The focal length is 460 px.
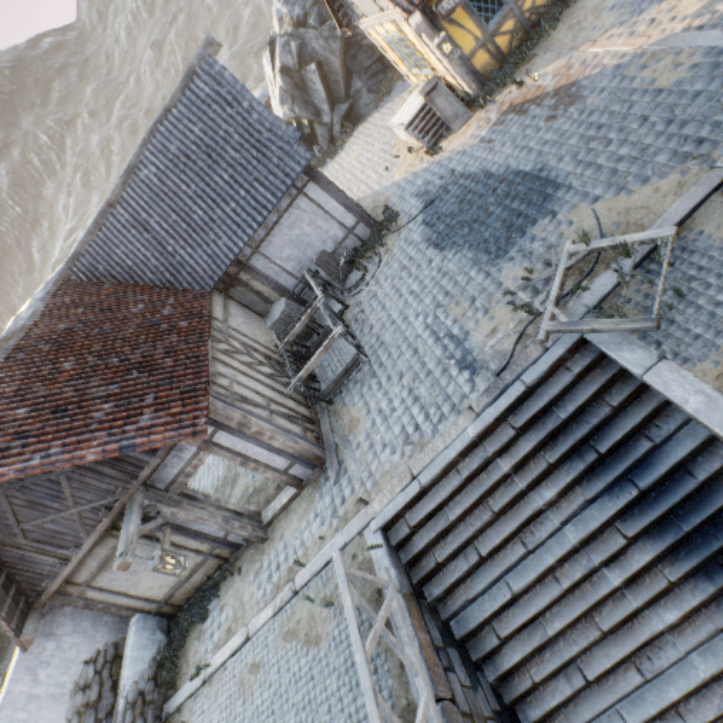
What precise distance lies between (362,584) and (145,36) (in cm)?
9020

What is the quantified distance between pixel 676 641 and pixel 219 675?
24.9 feet

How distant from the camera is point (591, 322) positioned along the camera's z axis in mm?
6330

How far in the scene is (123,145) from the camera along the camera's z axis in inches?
2411

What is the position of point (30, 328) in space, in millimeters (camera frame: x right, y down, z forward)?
(-7718, -801, 10180)

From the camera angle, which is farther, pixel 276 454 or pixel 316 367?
pixel 316 367

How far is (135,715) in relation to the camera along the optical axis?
932cm

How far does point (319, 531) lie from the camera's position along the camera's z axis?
876 cm

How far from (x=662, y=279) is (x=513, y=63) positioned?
27.3 ft

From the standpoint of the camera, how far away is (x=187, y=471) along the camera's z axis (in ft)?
28.3

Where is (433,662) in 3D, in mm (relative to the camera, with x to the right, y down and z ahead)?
(898, 3826, 6219)

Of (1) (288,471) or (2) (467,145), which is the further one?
(2) (467,145)

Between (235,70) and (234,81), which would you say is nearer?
(234,81)

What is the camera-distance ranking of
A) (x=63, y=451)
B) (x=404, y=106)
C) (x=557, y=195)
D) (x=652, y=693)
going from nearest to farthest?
(x=652, y=693) → (x=63, y=451) → (x=557, y=195) → (x=404, y=106)

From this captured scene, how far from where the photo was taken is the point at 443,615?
7.27 metres

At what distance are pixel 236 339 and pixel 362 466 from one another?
4.31 metres

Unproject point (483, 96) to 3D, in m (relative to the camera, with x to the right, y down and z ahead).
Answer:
(3.13, -6.90, 11.46)

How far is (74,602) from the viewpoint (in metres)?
9.74

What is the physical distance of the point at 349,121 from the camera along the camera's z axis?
19.0 metres

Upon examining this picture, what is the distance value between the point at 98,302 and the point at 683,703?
42.8 feet

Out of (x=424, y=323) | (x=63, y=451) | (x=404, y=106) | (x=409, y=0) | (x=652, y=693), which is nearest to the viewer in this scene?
(x=652, y=693)

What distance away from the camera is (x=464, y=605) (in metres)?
7.17

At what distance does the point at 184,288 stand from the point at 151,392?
442 cm
